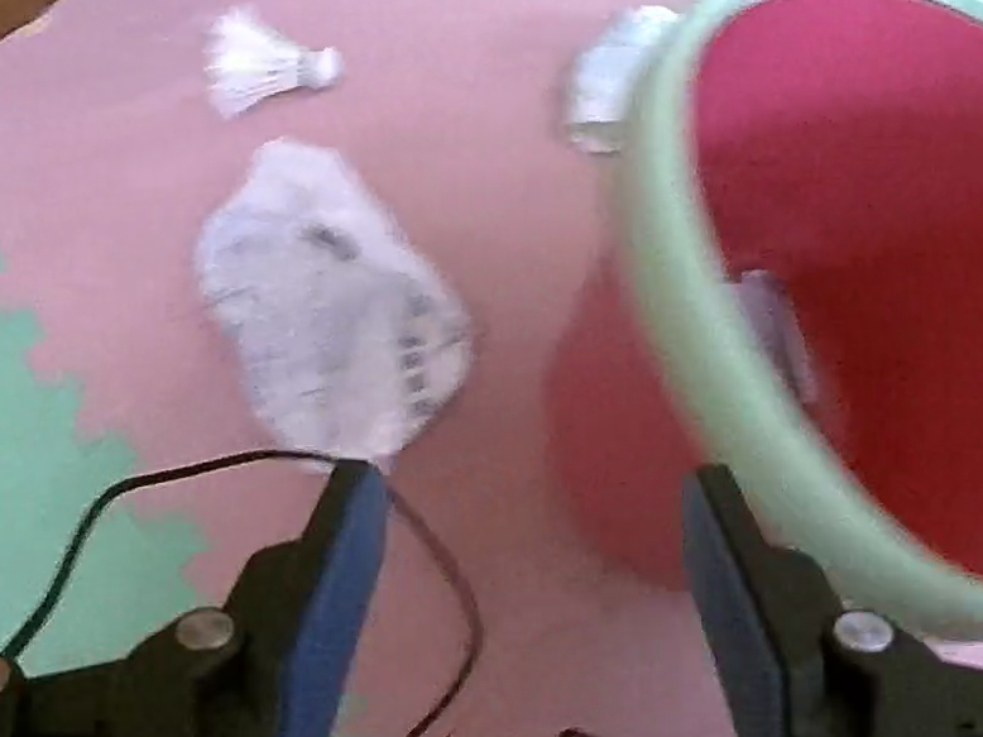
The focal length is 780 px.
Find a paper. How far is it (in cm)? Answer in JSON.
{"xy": [345, 328], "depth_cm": 37.2}
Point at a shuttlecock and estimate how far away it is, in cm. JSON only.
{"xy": [254, 60], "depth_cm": 43.7}
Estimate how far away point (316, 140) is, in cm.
46.3
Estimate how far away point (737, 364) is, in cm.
17.0
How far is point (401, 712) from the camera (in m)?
0.345
